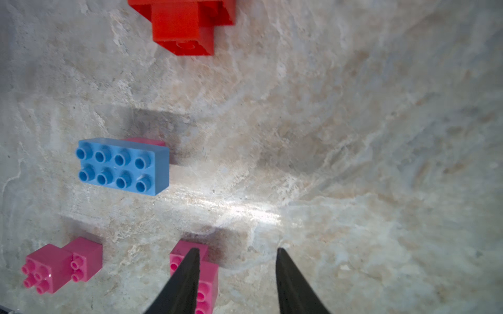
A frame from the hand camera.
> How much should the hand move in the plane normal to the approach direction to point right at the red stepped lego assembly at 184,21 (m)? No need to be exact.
0.04 metres to the left / 0.11 metres up
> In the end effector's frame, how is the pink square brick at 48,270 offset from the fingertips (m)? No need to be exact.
0.19 metres to the left / 0.08 metres down / 0.04 metres forward
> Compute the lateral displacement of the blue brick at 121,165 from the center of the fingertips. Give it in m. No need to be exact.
0.09 metres to the left
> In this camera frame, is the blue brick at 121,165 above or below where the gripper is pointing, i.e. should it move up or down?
up
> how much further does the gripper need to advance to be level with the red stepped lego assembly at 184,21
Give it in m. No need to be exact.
0.07 metres
